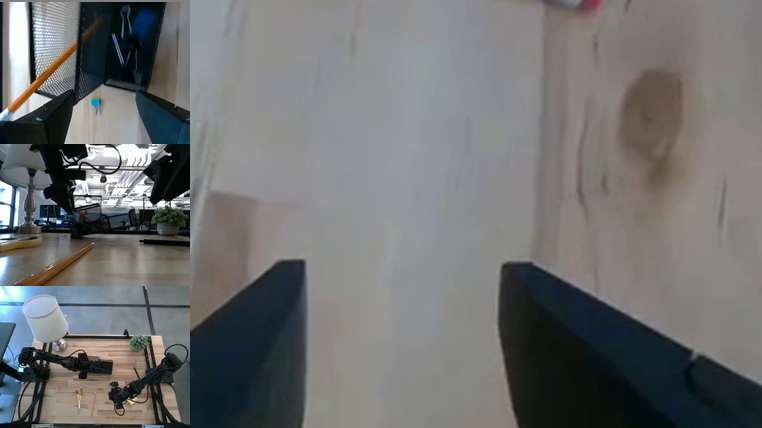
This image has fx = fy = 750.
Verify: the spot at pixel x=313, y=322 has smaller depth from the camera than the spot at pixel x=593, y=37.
Yes
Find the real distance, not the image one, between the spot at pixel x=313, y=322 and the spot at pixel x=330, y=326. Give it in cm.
Approximately 0.4 centimeters
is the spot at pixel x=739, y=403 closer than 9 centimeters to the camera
Yes
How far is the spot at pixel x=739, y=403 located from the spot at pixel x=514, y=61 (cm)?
Approximately 14.3 centimeters
